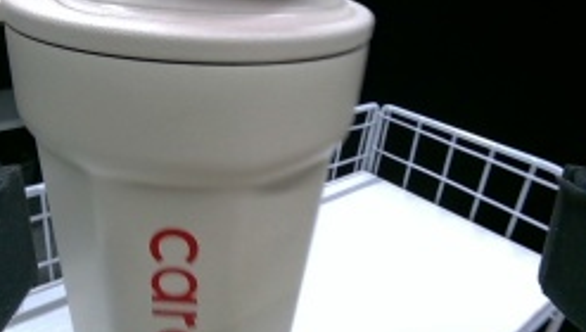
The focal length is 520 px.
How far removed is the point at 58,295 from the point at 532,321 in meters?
0.23

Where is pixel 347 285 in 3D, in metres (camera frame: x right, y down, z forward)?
(0.026, 0.059, 0.254)

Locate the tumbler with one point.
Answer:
(188, 207)

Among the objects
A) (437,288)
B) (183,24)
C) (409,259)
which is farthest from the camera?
(409,259)

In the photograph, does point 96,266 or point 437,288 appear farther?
point 437,288

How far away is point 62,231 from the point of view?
0.430ft

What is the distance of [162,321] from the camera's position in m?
0.13

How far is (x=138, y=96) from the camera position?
0.334 feet

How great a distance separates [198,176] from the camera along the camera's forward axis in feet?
0.36

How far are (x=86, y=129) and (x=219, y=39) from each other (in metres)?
0.04

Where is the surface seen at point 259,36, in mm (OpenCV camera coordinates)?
(-7, -25, 101)

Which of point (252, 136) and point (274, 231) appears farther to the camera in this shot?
point (274, 231)

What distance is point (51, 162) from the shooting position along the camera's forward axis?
0.12 meters

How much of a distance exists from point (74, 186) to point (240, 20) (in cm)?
5.6

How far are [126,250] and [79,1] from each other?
57 millimetres

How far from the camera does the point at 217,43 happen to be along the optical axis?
3.87 inches

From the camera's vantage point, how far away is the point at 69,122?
0.11 m

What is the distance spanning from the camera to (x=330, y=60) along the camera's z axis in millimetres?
113
